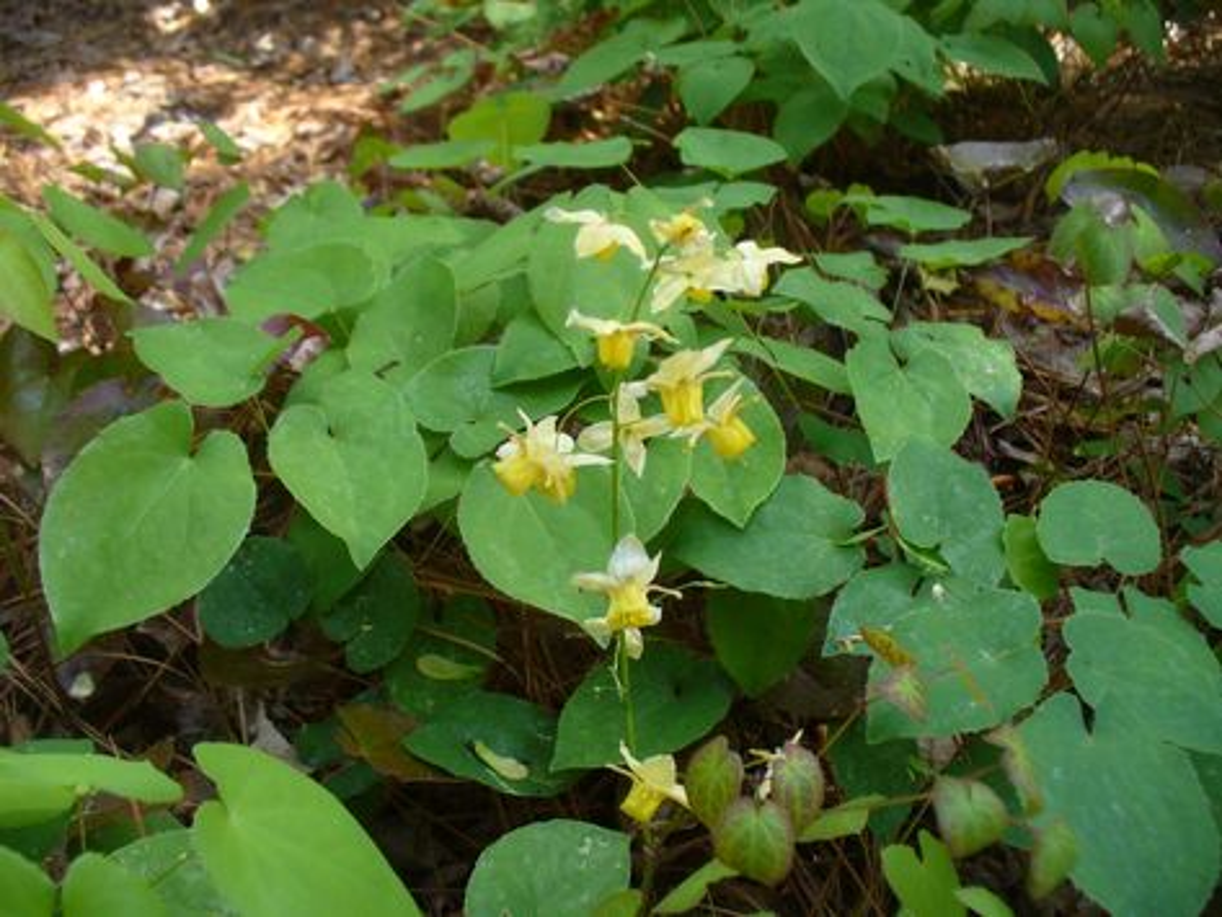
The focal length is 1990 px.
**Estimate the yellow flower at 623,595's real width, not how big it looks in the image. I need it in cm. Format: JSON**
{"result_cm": 2.0}

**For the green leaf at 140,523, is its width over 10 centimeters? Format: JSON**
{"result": false}

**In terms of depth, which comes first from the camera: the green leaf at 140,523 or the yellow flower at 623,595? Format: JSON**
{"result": "yellow flower"}

